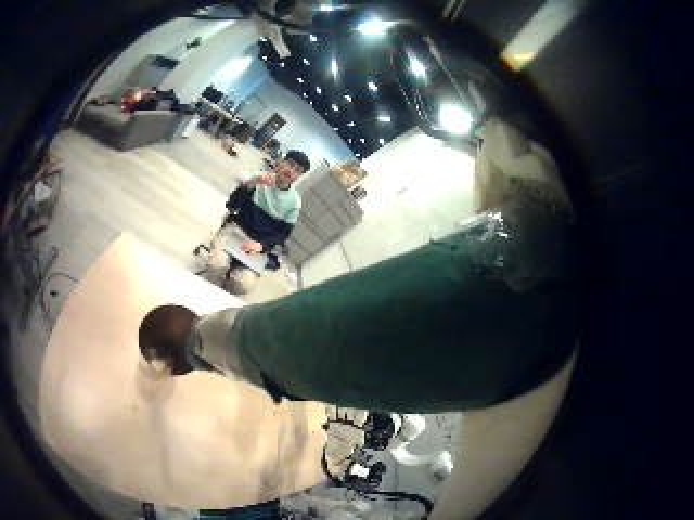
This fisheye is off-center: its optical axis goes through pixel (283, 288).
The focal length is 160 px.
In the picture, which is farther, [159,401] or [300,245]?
[300,245]

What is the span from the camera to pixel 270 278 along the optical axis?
2119 mm

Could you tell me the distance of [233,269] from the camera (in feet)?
3.382

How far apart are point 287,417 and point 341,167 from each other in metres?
2.455

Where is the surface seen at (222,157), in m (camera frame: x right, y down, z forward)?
(-1.509, -3.120, 3.000)

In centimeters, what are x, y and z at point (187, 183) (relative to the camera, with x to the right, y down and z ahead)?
(-136.5, -146.6, 177.2)

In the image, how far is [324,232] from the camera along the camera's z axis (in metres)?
2.284

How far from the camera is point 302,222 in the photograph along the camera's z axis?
2.150 m

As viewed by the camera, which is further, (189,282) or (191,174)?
(191,174)

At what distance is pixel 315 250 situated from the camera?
252.9cm

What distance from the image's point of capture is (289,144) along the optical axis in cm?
458.6

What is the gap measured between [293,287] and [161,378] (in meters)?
2.195

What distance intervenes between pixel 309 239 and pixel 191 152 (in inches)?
109.34

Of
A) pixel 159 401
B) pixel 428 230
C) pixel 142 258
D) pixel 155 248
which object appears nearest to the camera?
pixel 159 401

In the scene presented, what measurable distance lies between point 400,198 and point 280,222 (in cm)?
179.2

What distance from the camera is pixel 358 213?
2010 millimetres

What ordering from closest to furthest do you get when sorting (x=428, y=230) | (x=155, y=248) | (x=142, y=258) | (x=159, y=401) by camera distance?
(x=159, y=401), (x=142, y=258), (x=155, y=248), (x=428, y=230)

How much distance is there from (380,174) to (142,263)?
320.6 centimetres

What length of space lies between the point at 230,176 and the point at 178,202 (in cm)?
181.3

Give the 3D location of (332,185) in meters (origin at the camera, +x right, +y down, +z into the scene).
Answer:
(0.572, -1.268, 1.734)

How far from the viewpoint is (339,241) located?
2286 millimetres

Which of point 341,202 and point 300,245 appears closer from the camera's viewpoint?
point 341,202

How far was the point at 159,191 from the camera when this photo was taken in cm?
134.8
